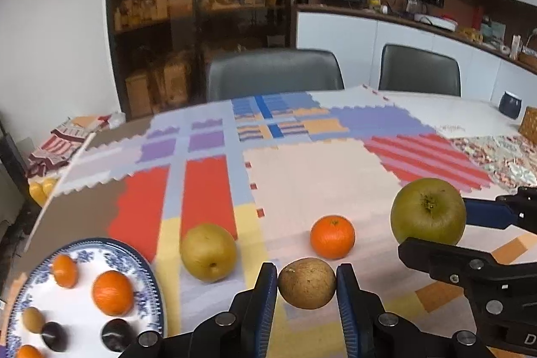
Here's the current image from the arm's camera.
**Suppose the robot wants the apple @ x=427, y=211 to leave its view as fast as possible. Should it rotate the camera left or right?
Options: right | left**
left

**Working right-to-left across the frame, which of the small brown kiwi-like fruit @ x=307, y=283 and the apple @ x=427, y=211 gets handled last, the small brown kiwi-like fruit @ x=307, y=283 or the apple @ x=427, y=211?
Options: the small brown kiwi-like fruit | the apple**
the small brown kiwi-like fruit

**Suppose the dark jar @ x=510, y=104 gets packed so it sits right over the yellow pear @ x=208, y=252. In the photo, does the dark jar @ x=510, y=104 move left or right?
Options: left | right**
left

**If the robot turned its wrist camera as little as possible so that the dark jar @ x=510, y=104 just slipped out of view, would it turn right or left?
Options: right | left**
left

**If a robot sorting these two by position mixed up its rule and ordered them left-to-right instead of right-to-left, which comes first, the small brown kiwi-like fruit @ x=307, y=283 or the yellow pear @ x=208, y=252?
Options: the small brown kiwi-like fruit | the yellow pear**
the yellow pear

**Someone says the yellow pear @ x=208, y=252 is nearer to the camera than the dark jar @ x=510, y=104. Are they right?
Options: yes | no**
yes

